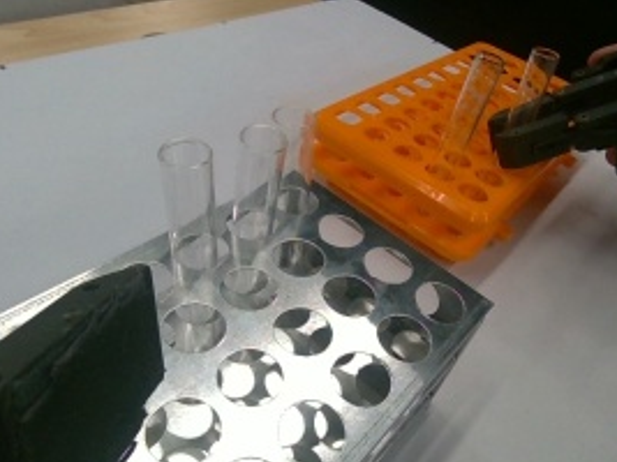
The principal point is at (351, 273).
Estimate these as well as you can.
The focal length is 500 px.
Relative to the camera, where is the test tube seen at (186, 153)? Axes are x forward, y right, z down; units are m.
(0.146, -0.048, -0.035)

